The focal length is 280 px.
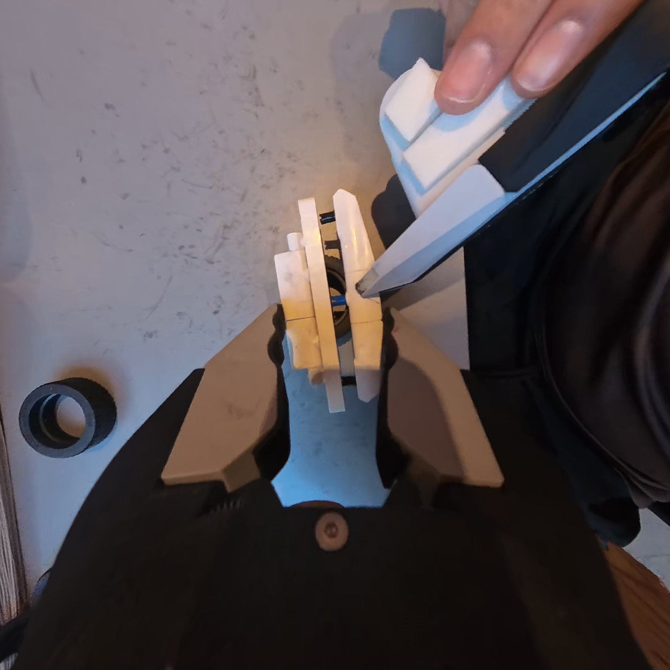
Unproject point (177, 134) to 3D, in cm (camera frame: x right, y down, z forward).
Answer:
(-8.8, -11.2, 15.7)

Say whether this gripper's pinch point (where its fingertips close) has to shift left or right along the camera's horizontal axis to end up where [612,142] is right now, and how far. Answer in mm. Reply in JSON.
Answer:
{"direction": "right", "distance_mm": 214}

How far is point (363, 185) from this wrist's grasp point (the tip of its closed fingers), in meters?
0.072

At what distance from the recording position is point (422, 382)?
3.43 inches

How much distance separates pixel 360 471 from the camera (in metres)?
0.169

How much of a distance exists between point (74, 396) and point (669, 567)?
1604 mm

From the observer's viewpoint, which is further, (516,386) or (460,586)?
(516,386)

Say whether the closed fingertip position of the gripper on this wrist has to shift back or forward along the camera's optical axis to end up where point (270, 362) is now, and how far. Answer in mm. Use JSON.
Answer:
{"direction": "back", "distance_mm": 57}

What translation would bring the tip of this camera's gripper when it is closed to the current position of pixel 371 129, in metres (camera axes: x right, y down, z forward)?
(0.021, -0.099, 0.004)

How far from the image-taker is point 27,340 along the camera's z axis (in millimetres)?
164

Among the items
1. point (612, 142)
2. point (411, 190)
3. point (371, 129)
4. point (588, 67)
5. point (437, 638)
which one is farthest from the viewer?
point (612, 142)

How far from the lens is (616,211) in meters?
0.206

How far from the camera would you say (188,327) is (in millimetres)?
164

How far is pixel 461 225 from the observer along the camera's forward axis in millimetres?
95

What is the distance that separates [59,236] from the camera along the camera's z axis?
0.160 metres

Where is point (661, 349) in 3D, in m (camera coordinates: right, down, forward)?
(0.204, 0.009, 0.176)

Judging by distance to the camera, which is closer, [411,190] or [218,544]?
[218,544]

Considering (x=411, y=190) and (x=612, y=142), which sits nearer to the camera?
(x=411, y=190)

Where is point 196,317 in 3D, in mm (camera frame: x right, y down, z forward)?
(-80, -10, 163)

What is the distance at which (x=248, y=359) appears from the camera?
0.096 metres

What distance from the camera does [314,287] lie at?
0.132 meters

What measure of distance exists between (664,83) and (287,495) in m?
0.436

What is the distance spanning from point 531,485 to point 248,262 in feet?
0.510

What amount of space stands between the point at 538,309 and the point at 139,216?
0.316m

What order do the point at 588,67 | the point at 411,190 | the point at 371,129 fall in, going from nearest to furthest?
the point at 588,67 < the point at 411,190 < the point at 371,129

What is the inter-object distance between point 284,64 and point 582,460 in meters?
0.382

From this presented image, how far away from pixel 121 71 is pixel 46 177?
0.072 metres
